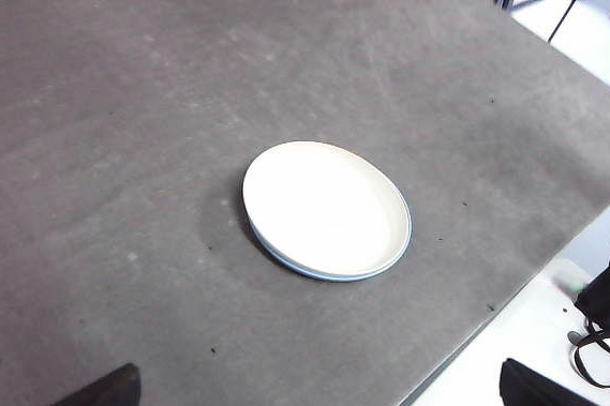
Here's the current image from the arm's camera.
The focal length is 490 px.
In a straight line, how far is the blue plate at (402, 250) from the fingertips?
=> 17.5 inches
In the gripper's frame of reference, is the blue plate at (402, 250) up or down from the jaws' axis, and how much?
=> 4.6 inches down
